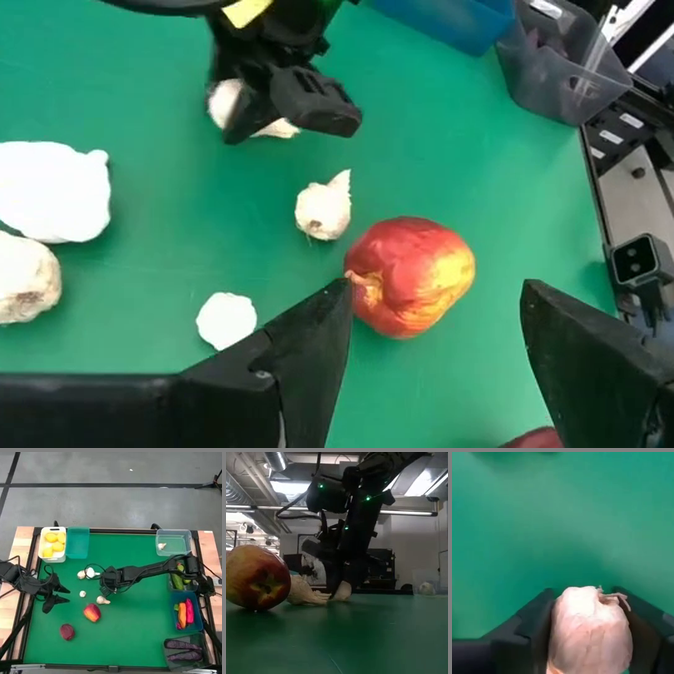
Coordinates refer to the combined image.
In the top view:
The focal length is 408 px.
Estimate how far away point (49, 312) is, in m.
0.213
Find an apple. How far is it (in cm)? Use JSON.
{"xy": [409, 276], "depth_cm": 23.0}
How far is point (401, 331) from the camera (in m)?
0.238
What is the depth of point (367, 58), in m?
0.458
